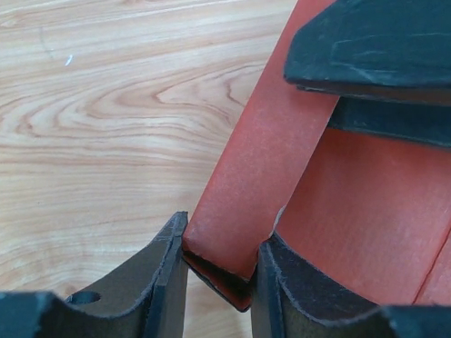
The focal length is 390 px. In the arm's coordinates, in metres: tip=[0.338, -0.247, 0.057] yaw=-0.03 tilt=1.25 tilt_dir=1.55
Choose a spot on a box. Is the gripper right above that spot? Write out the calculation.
Box: pixel (244, 182)
Spot straight below the gripper: (218, 222)
Gap right in the picture ≈ 0.009 m
Gap up in the picture ≈ 0.003 m
Picture right, in the arm's axes = (cos(yaw), sin(yaw)) = (cos(-0.03), sin(-0.03)) = (1.000, -0.030)
Picture up, in the arm's axes = (-sin(yaw), cos(yaw)) = (0.030, 1.000)
Move = gap right × picture right + gap up × picture up = 0.009 × (1.000, -0.030) + 0.003 × (0.030, 1.000) = (0.009, 0.003) m
New position = tip + move = (0.338, -0.247) + (0.009, 0.003) = (0.347, -0.244) m
Length of the move = √(0.009² + 0.003²) = 0.009 m
Lined up (within 0.02 m)? 0.009 < 0.02, so yes
